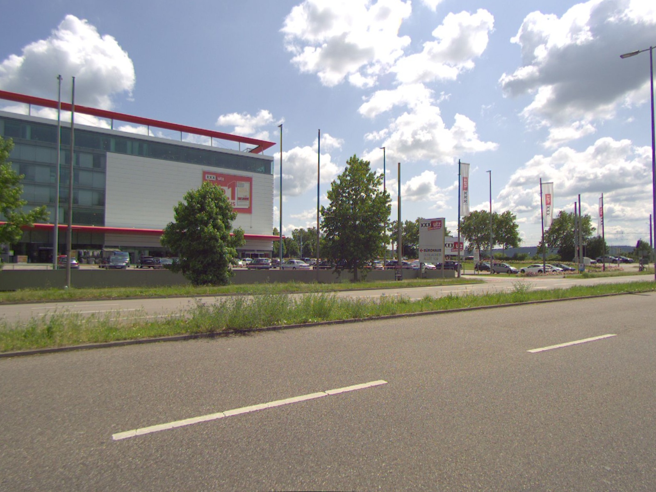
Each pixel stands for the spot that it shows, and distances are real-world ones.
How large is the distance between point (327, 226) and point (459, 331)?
86.7 ft

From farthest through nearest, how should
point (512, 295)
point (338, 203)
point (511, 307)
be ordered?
1. point (338, 203)
2. point (512, 295)
3. point (511, 307)

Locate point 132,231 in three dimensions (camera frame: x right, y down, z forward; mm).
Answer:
(-38037, -2753, 76945)

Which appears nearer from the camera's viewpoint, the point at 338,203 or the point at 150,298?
the point at 150,298

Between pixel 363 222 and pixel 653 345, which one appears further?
pixel 363 222

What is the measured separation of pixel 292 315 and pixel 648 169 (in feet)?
73.6

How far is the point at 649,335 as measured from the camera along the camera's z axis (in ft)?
25.8

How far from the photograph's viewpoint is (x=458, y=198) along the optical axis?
40.5m

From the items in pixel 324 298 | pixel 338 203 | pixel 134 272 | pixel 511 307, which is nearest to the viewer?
pixel 324 298

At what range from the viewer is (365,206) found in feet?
107

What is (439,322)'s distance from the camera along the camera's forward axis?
880 centimetres

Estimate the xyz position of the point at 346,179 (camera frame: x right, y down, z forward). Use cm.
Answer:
(158, -547, 3473)

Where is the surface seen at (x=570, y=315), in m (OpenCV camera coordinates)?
(5.88, 1.64, 10.04)

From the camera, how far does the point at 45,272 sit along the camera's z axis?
1029 inches

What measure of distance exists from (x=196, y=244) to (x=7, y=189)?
10023mm

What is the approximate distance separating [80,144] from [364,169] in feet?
208

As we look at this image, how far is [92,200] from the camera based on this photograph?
7372 centimetres

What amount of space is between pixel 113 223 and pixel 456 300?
77664 mm

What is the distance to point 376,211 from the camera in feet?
110

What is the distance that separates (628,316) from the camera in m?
10.2

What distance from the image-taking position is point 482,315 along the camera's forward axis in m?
9.73

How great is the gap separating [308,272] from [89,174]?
57.3m

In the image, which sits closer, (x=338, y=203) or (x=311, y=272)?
(x=338, y=203)
